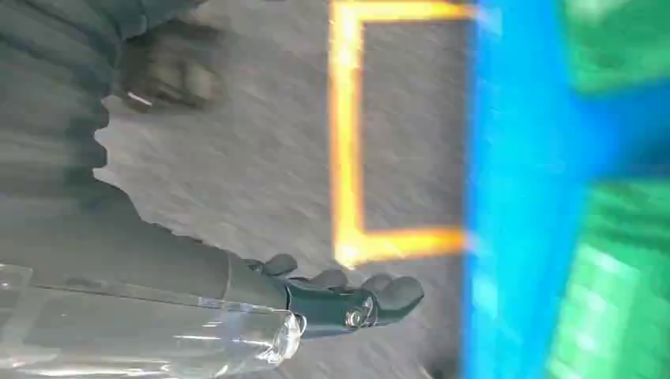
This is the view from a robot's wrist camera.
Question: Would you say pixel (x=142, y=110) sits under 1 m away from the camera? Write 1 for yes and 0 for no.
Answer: 1

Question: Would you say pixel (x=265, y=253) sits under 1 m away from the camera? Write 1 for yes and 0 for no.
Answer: 1

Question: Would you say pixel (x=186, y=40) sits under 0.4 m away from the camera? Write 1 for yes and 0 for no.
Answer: 0

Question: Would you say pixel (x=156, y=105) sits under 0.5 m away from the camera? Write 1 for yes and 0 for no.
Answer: 0

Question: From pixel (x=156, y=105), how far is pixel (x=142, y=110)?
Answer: It comes to 0.03 m.

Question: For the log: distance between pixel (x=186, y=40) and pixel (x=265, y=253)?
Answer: I get 0.50 m.

